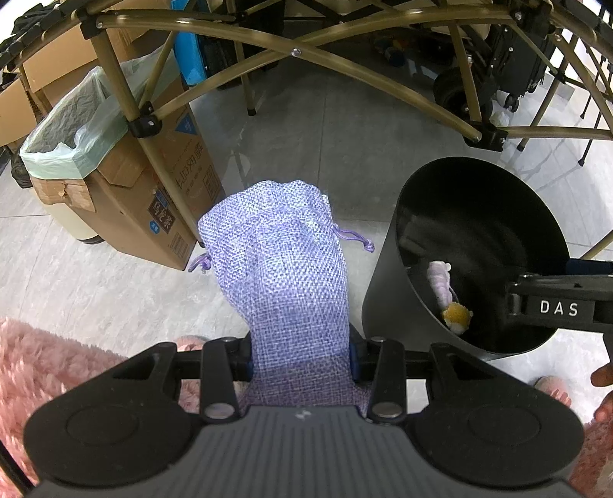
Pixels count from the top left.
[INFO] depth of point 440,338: 206 mm
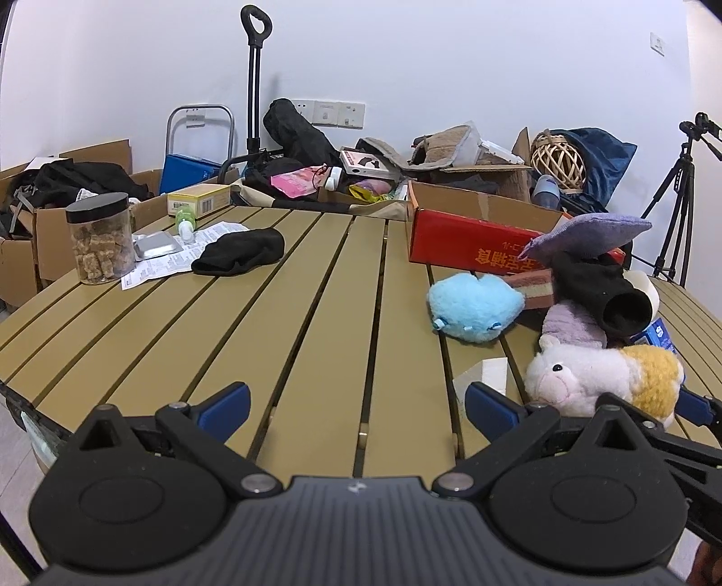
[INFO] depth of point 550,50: 791 mm
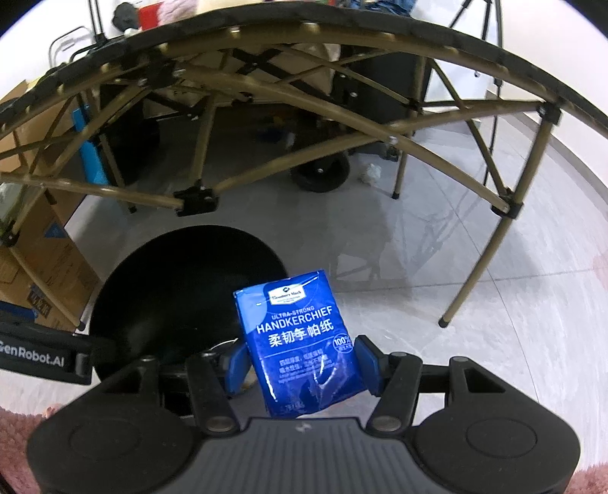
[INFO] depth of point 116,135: 581 mm
